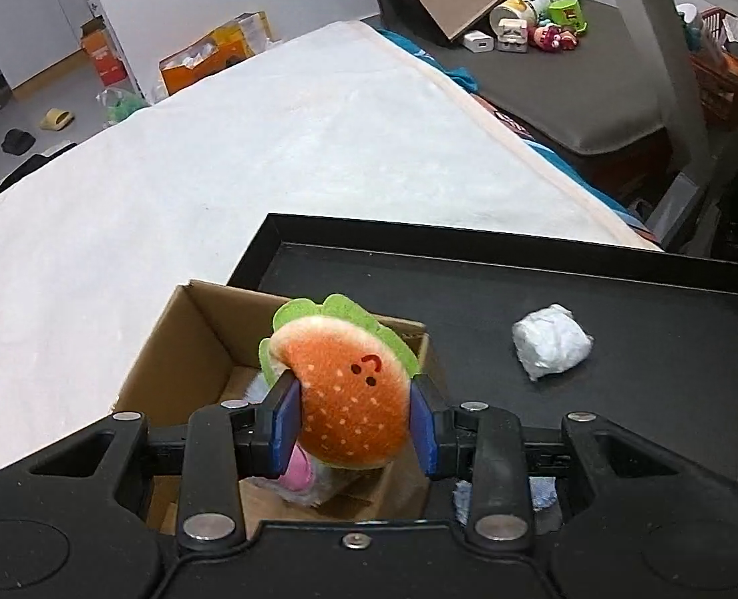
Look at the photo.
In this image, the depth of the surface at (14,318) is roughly 45.8 cm.
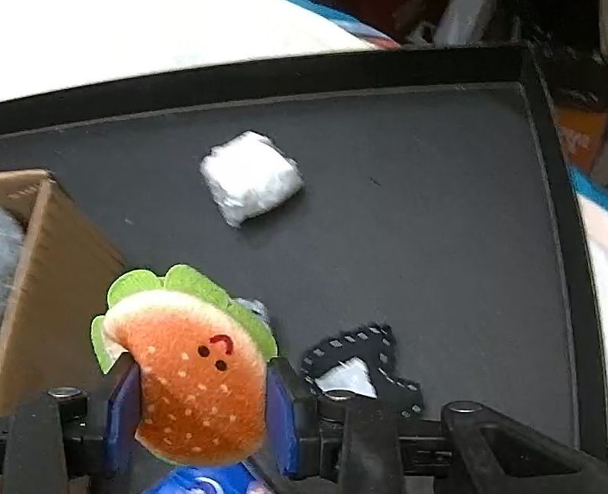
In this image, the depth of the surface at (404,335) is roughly 28.1 cm.
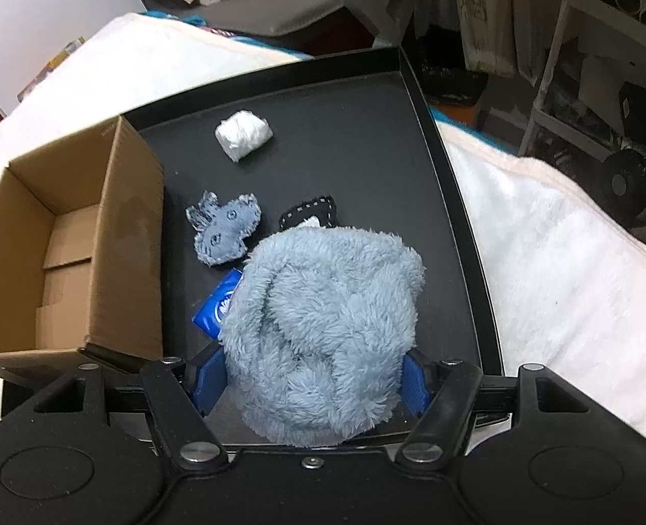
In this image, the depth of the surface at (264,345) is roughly 12.2 cm.
